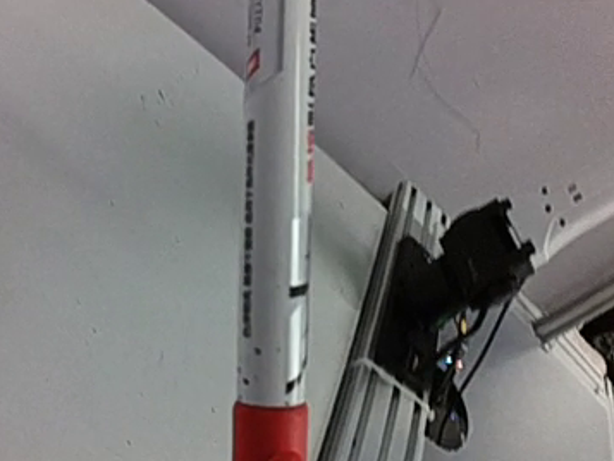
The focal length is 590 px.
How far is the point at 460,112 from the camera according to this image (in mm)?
670

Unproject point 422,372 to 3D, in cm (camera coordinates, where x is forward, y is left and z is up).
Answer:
(56.0, -11.5, -13.9)

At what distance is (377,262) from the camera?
0.644 meters

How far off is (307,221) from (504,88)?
24.70 inches

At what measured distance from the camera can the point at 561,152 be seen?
66.5cm

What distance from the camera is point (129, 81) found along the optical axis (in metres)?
0.541

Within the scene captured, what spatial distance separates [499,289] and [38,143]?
41.5cm

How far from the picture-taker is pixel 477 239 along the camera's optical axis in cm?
52.3

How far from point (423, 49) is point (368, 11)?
75 mm

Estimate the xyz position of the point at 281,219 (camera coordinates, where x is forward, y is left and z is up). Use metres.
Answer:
(0.078, 0.003, 0.001)

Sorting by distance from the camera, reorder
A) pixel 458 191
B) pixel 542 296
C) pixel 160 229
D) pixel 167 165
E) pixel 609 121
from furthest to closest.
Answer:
pixel 542 296 > pixel 458 191 > pixel 609 121 > pixel 167 165 > pixel 160 229

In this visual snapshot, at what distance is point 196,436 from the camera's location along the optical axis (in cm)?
38.1

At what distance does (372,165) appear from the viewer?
2.409 ft

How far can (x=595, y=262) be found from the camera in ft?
2.415

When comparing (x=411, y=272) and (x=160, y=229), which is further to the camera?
(x=411, y=272)

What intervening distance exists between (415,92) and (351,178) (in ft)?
0.428

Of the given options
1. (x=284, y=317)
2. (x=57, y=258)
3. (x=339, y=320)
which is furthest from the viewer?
(x=339, y=320)

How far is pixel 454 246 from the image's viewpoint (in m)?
0.534

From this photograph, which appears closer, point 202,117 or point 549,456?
point 202,117

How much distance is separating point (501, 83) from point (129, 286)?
0.469m

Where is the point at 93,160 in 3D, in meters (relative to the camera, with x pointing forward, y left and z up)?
(0.455, 0.174, 0.058)

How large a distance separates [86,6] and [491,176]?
51.2 centimetres

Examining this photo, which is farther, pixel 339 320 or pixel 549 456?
pixel 549 456
